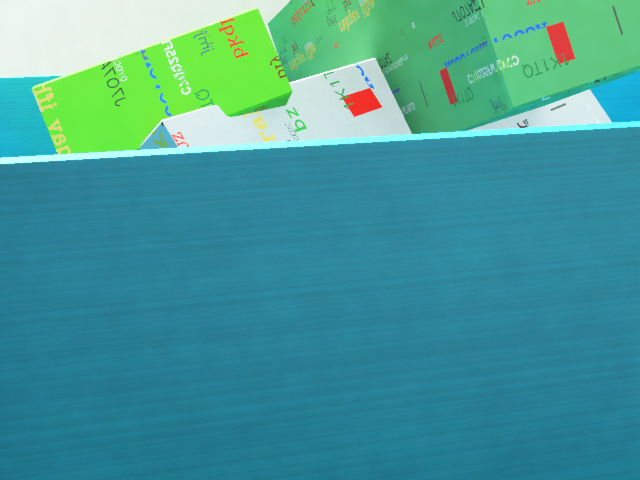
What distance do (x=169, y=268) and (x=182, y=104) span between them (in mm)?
103

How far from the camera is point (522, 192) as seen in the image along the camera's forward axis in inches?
10.58

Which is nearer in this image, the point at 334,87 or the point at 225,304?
the point at 225,304

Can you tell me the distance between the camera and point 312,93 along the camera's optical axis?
367mm

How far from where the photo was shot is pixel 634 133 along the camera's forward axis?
275mm

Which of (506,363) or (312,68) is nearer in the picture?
(506,363)

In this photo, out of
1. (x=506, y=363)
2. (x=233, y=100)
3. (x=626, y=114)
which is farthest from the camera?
(x=626, y=114)

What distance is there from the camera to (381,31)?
1.253 ft

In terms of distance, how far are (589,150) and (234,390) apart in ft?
0.329

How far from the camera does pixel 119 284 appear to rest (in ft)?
0.803

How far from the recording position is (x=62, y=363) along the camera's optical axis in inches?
9.63

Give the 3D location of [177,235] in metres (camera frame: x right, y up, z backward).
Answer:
(-0.030, 0.001, -0.246)

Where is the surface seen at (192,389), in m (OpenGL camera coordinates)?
(-0.028, -0.033, -0.254)

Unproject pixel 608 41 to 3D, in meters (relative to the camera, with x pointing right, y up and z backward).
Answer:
(0.082, 0.056, -0.326)

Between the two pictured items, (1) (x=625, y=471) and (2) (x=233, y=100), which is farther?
(2) (x=233, y=100)

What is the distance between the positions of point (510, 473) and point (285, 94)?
0.131 meters

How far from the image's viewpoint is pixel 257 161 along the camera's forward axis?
24.8cm

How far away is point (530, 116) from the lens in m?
0.430

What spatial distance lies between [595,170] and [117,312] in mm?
116

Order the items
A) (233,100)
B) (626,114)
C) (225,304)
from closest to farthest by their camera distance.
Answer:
(225,304), (233,100), (626,114)

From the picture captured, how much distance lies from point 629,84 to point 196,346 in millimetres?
364

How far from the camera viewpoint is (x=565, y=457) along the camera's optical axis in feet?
0.942
